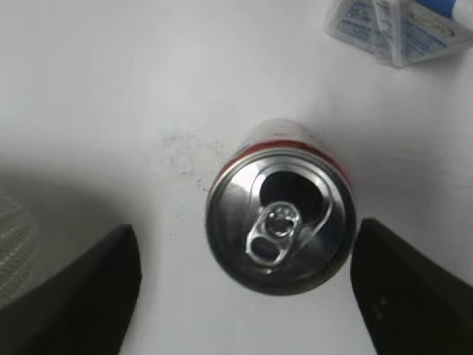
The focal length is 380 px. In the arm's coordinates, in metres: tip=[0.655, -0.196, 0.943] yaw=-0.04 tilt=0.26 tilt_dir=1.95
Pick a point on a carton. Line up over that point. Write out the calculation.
Carton: pixel (404, 26)
Spot straight below the gripper: (250, 235)
Offset right in the picture: about 0.069 m
Offset up in the picture: about 0.081 m
Picture right, in the arm's axes = (cos(yaw), sin(yaw)) = (cos(-0.04), sin(-0.04)) = (0.999, -0.040)
Picture up, in the arm's axes = (-sin(yaw), cos(yaw)) = (0.040, 0.999)
Move = offset right * picture right + offset up * picture up = 0.069 * (0.999, -0.040) + 0.081 * (0.040, 0.999) = (0.072, 0.078) m
Target = tip + move = (0.655, -0.196) + (0.072, 0.078) = (0.727, -0.118) m
Distance to move = sqrt(0.072^2 + 0.078^2) = 0.106 m
Lined up to begin with (within 0.02 m)? 0.106 >= 0.02, so no
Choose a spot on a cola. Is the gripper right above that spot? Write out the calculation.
Cola: pixel (282, 226)
Spot straight below the gripper: (250, 235)
Offset right in the picture: about 0.012 m
Offset up in the picture: about 0.003 m
Picture right, in the arm's axes = (cos(yaw), sin(yaw)) = (cos(-0.04), sin(-0.04)) = (0.999, -0.040)
Picture up, in the arm's axes = (-sin(yaw), cos(yaw)) = (0.040, 0.999)
Move = offset right * picture right + offset up * picture up = 0.012 * (0.999, -0.040) + 0.003 * (0.040, 0.999) = (0.012, 0.003) m
Target = tip + move = (0.655, -0.196) + (0.012, 0.003) = (0.667, -0.193) m
Distance to move = sqrt(0.012^2 + 0.003^2) = 0.012 m
Lined up (within 0.02 m)? 0.012 < 0.02, so yes
